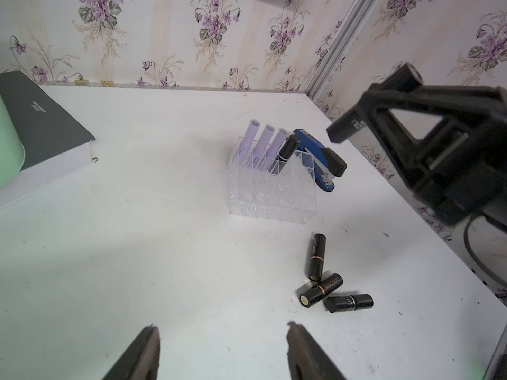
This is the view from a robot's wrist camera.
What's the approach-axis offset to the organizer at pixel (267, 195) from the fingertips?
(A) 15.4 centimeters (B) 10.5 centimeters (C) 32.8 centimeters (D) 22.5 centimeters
(C) 32.8 centimeters
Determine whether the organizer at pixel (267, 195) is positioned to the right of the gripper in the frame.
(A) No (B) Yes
(B) Yes
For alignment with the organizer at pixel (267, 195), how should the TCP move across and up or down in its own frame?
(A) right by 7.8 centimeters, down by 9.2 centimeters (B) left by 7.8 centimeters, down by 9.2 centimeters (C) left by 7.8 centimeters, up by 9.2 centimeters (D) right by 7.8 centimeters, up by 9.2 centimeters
(A) right by 7.8 centimeters, down by 9.2 centimeters
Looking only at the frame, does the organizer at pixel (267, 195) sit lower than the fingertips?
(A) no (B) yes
(A) no
